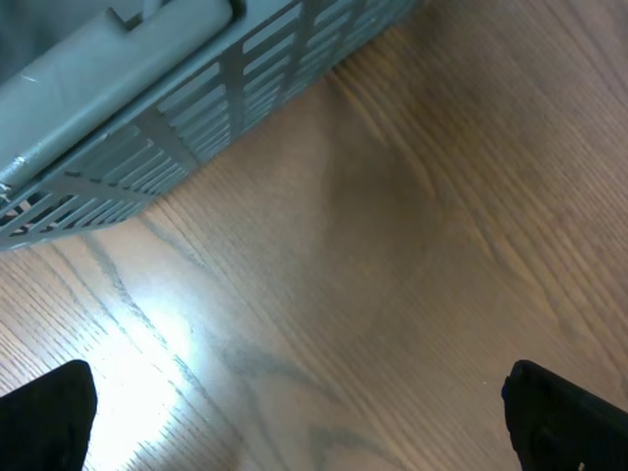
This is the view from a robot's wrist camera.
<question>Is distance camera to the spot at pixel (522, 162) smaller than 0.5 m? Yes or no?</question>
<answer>yes</answer>
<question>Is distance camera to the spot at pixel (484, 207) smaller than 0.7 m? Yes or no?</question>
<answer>yes</answer>
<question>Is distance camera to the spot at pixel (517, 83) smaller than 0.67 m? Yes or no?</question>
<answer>yes</answer>
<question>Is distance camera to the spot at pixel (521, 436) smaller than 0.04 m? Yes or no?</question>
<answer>no</answer>
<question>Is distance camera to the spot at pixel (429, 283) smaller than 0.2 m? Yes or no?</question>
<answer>no</answer>
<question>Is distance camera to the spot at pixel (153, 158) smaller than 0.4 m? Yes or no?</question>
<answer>yes</answer>
